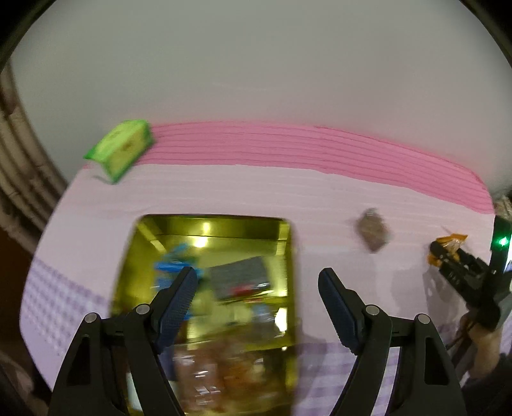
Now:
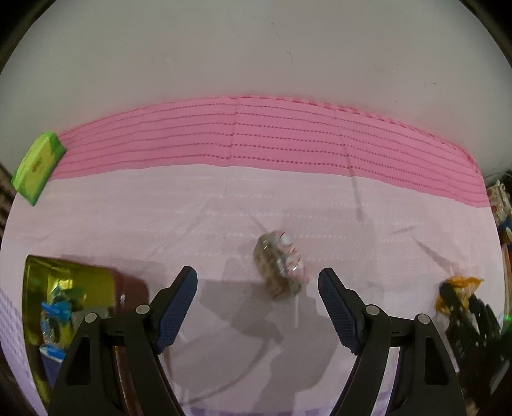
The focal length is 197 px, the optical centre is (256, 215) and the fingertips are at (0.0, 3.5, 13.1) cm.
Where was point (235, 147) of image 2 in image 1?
[330, 162]
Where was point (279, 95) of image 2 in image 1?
[347, 130]
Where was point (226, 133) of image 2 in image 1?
[319, 152]
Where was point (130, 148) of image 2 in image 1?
[240, 150]
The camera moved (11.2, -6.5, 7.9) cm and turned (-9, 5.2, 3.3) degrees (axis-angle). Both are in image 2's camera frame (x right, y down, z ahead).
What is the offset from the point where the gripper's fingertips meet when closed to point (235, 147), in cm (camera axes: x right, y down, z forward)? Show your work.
Match in image 1: (330, 162)
Lens distortion: too large to triangulate
Depth ~ 22.3 cm
Right of the camera ~ -2.5 cm
Down from the camera ~ -8.2 cm
From the fingertips = (right, down, depth) - fingertips = (-2.5, -8.2, 22.3) - (0.0, 3.5, 13.1) = (-2.5, -11.7, 9.2) cm
Between the fingers? no
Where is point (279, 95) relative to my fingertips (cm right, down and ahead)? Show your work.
Match in image 1: (347, 130)
Lens distortion: too large to triangulate
Depth ~ 26.1 cm
Right of the camera ~ 3.5 cm
Down from the camera ~ -18.5 cm
From the fingertips = (right, down, depth) - fingertips = (3.5, -18.5, 26.1) - (0.0, 3.5, 13.1) = (3.5, -22.0, 13.0) cm
Between the fingers? no
